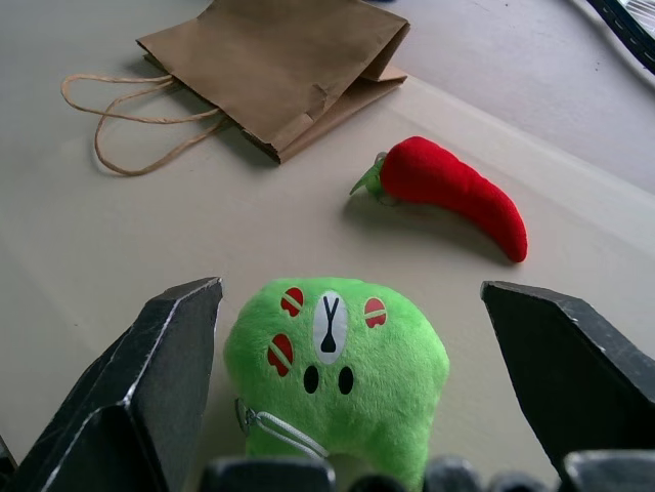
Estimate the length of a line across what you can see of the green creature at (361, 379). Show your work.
Real size ≈ 8.2 cm
Edges: (224, 350), (438, 396)
Apparent size = √((438 - 224)² + (396 - 350)²) = 219 px
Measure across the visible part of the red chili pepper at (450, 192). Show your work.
Real size ≈ 9.3 cm
Edges: (376, 161), (522, 222)
Apparent size = √((522 - 376)² + (222 - 161)²) = 158 px
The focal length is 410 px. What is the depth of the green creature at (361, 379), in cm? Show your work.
Depth = focal length · real size / apparent size = 410 · 8.2 / 219 = 15.4 cm
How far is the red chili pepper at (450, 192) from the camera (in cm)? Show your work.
Depth = focal length · real size / apparent size = 410 · 9.3 / 158 = 24.1 cm
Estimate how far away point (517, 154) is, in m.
0.289
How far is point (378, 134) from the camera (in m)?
0.291
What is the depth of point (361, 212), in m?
0.249
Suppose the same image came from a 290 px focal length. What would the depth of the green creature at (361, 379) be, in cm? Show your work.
Depth = focal length · real size / apparent size = 290 · 8.2 / 219 = 10.9 cm
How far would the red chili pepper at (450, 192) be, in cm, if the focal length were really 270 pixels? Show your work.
Depth = focal length · real size / apparent size = 270 · 9.3 / 158 = 15.9 cm
